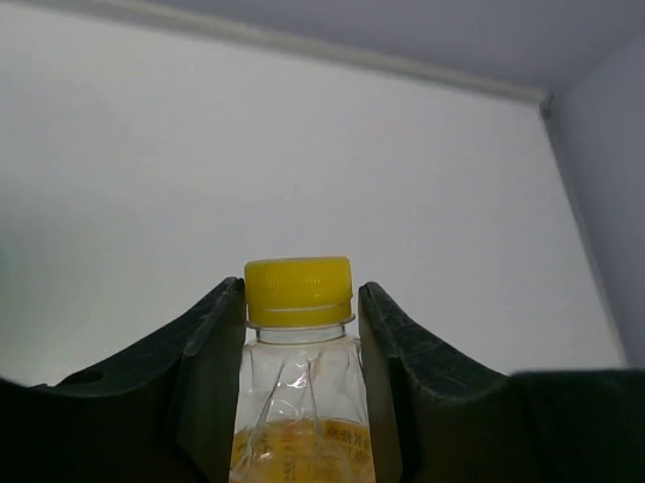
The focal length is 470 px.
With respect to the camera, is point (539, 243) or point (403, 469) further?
point (539, 243)

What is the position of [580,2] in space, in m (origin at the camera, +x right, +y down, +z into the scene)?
(0.347, -0.320, 0.618)

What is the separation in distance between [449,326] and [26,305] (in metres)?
0.445

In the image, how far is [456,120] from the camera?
0.740 m

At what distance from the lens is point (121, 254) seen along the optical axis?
1.459 feet

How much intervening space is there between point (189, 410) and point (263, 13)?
1.931ft

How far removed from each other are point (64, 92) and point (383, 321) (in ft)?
1.650

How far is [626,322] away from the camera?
0.691 meters

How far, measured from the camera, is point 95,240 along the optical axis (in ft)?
1.443

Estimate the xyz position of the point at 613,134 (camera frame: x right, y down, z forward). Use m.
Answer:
(0.457, -0.168, 0.727)

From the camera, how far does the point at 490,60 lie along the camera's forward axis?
708 mm

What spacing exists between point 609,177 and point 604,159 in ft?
0.101

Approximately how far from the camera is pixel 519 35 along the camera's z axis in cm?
66.3

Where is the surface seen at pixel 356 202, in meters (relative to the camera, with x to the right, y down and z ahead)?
(0.042, -0.049, 0.587)

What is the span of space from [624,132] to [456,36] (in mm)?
307

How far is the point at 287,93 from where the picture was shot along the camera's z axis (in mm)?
614

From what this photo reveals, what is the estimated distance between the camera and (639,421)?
32 mm

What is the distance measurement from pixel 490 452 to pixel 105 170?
1.624 feet

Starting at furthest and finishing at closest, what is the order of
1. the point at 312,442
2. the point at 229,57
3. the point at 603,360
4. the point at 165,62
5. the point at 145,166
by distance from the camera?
the point at 603,360
the point at 229,57
the point at 165,62
the point at 145,166
the point at 312,442

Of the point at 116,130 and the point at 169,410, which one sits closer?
the point at 169,410

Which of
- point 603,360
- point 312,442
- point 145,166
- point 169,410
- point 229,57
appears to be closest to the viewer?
point 169,410

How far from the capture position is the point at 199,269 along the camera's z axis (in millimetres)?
471

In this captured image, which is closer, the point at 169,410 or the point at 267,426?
the point at 169,410
